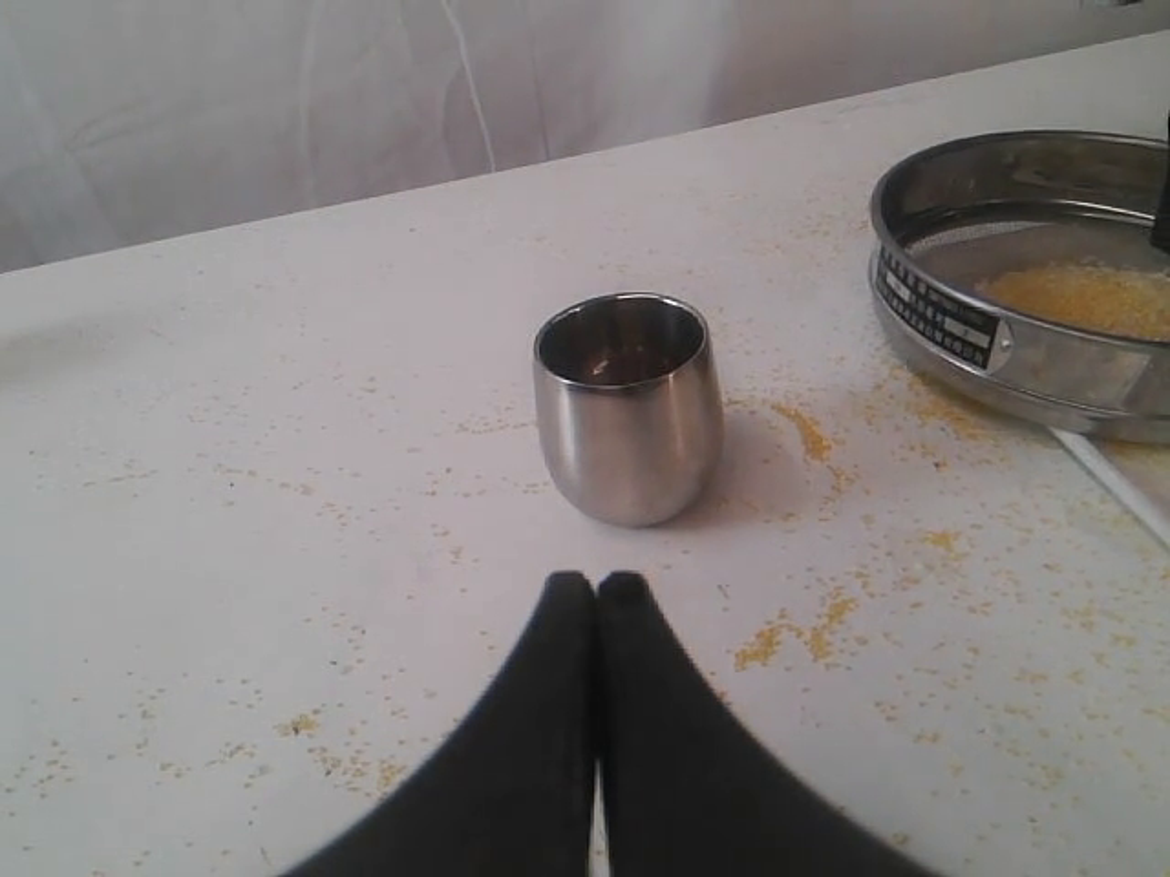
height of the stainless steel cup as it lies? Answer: 7.4cm
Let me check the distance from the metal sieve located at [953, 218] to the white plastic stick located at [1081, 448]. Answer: 17.3cm
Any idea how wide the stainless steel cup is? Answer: 6.8cm
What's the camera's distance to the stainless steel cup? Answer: 30.7cm
